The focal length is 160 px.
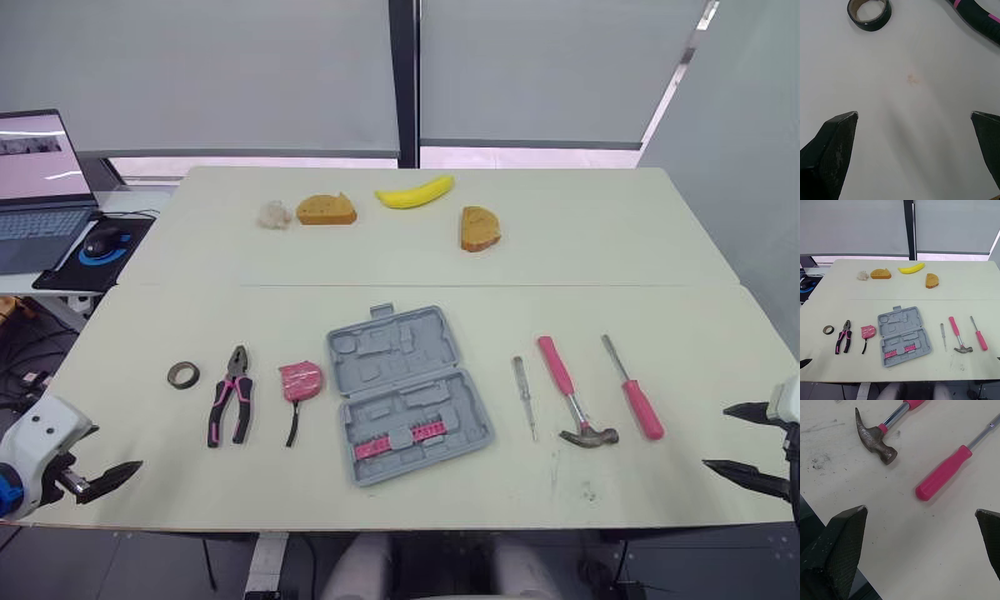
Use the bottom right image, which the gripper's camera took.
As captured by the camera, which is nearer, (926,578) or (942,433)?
(926,578)

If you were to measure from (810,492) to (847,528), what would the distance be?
14.4 cm

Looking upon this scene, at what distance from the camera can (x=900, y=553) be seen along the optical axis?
0.597 ft

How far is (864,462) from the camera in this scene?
19.8cm

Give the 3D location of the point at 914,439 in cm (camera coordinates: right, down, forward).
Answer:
(1.9, -7.6, 20.5)

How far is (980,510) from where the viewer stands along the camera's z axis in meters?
0.095

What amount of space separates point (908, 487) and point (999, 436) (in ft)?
0.466

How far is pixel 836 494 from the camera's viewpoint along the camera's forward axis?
19.2cm

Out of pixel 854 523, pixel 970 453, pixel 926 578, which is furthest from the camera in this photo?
pixel 970 453

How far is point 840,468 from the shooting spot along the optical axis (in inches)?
7.74

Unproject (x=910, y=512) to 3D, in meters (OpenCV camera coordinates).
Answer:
(0.012, 0.014, 0.191)

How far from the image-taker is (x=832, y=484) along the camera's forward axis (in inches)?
7.62

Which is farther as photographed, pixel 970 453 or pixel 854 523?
pixel 970 453

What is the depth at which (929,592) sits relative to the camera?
17.4cm

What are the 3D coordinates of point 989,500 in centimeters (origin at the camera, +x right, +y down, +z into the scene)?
(11.0, 0.1, 19.5)

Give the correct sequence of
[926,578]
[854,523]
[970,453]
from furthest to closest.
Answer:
[970,453], [926,578], [854,523]

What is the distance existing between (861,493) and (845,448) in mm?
59

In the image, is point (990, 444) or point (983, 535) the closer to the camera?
point (983, 535)

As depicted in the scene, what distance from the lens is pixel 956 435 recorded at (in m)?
0.207

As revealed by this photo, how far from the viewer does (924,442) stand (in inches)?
8.05

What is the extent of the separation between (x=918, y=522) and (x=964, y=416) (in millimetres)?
155

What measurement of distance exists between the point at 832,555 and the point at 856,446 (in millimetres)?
166

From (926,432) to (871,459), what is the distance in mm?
79
